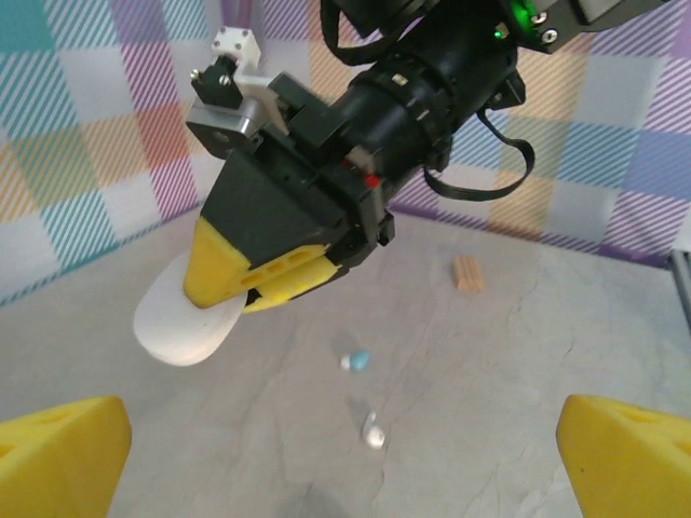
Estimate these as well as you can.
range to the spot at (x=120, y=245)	64.7 centimeters
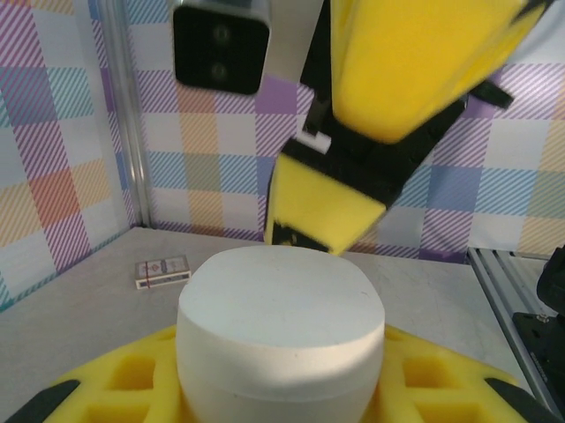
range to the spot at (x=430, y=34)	6.5 centimeters
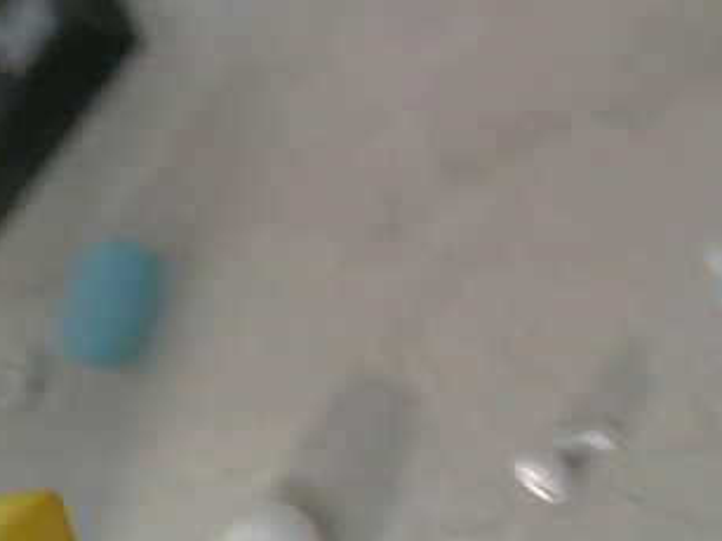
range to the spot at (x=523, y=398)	30.2 centimeters
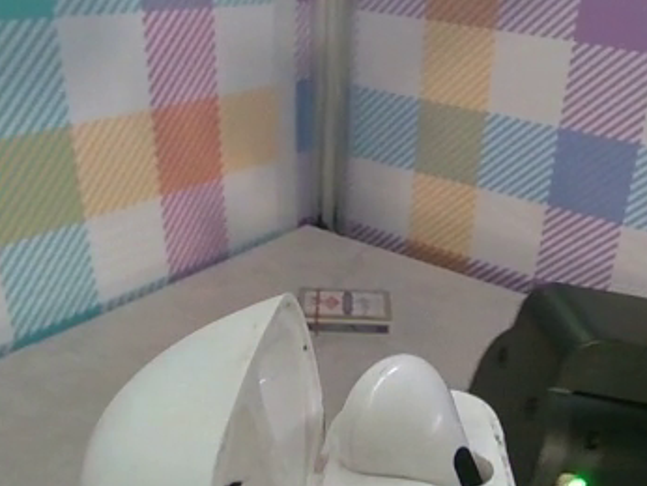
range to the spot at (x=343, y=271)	80.6 centimeters
